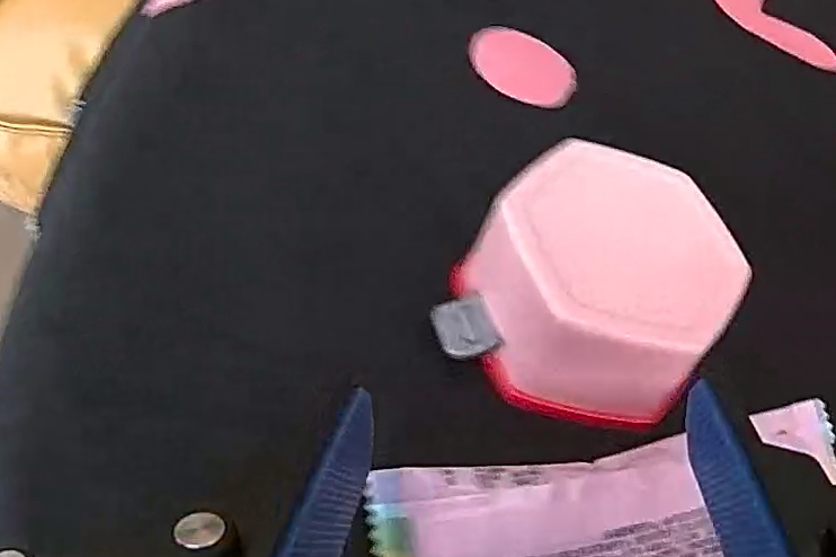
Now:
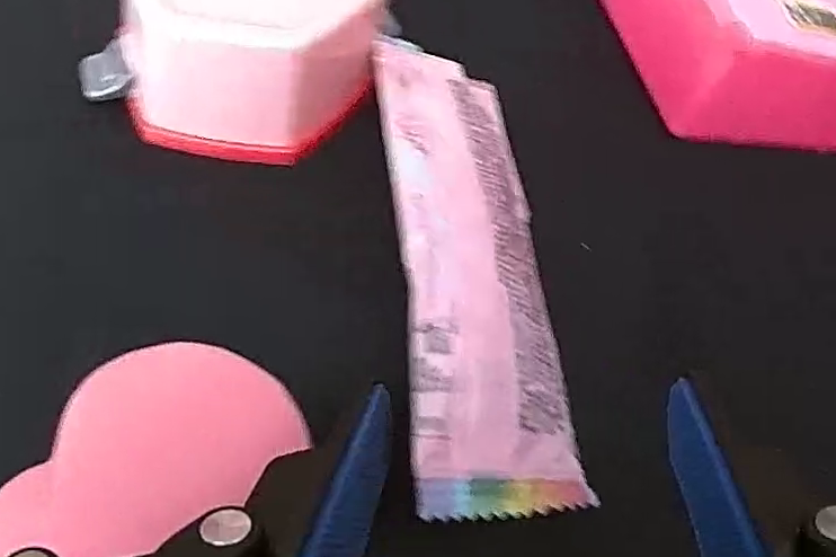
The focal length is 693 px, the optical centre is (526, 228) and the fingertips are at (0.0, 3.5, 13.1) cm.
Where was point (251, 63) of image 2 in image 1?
[633, 354]
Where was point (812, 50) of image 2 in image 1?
out of view
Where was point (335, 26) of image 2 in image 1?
[721, 326]
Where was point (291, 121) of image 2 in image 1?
[657, 396]
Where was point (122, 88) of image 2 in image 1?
[484, 351]
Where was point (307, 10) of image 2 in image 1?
[697, 309]
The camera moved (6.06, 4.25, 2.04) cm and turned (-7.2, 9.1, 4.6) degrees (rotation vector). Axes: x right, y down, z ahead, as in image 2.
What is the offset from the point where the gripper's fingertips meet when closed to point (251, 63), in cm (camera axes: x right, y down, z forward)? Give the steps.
Match in image 1: (633, 354)
Lens distortion: too large to triangulate
Depth by eye ≈ 13.2 cm
Right of the camera ≈ -5.7 cm
Down from the camera ≈ -3.4 cm
Offset = (right, down, depth) - fingertips = (-5.7, -3.4, 13.2) - (0.0, 3.5, 13.1) = (-5.7, -6.9, 0.1) cm
Between the fingers? no
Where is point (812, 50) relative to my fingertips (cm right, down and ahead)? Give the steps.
Match in image 1: out of view, so can't triangulate
Depth by eye ≈ 18.7 cm
Right of the camera ≈ 8.4 cm
Down from the camera ≈ -5.3 cm
Offset = (right, down, depth) - fingertips = (8.4, -5.3, 18.7) - (0.0, 3.5, 13.1) = (8.4, -8.8, 5.6) cm
Between the fingers? no
